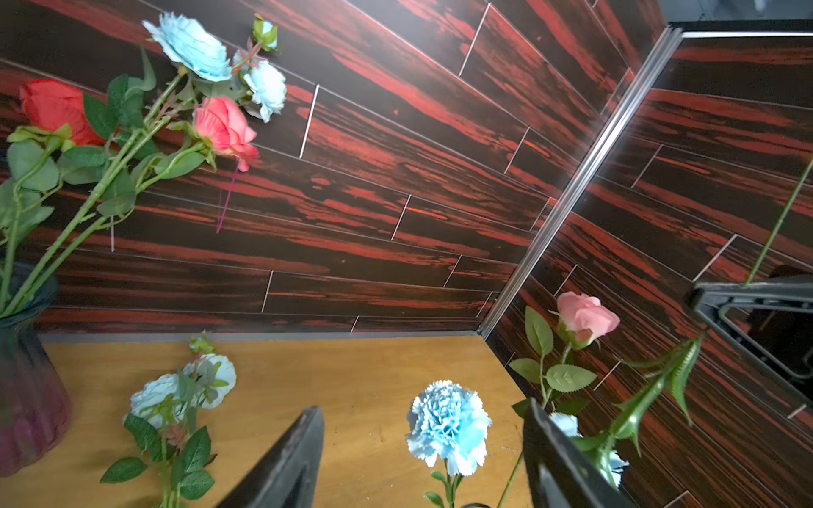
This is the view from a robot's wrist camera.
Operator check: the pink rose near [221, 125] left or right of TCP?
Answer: Confirmed: left.
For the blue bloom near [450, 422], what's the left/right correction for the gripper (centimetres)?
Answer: From here, 2.6 cm right.
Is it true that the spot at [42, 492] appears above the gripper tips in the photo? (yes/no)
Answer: No.
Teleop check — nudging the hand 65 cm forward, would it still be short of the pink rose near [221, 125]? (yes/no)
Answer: No
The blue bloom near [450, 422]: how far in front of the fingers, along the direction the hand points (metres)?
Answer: Approximately 0.080 m.
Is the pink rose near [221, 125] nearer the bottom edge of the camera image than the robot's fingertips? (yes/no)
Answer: No.
